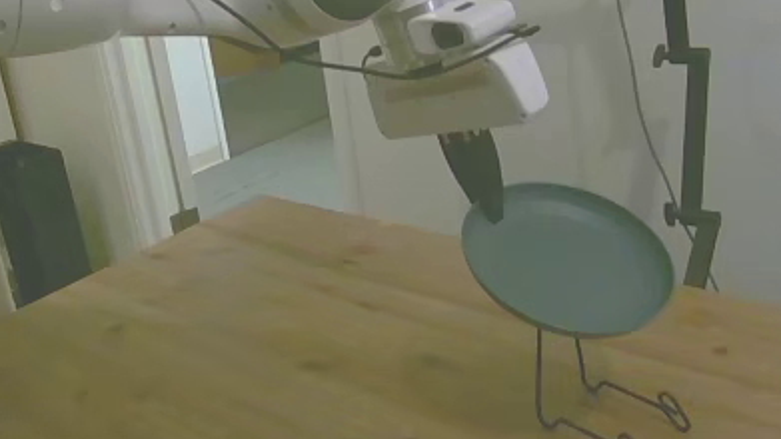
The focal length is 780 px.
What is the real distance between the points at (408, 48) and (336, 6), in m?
0.101
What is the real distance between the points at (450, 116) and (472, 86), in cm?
4.6
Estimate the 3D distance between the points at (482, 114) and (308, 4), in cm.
18.7
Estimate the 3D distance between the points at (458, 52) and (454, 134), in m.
0.101
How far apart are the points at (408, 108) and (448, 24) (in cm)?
12.7
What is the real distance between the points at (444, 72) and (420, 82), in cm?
3.6
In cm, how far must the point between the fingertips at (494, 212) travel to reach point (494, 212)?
1.4
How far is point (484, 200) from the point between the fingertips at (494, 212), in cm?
2.2
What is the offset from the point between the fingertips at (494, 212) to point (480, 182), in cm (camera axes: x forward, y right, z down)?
-2.0, -1.6, -3.1
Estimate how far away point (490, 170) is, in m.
0.740
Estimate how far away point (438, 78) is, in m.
0.720
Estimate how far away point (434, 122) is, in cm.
74.4
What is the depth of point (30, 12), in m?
0.468
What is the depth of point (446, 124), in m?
0.733
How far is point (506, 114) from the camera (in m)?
0.674
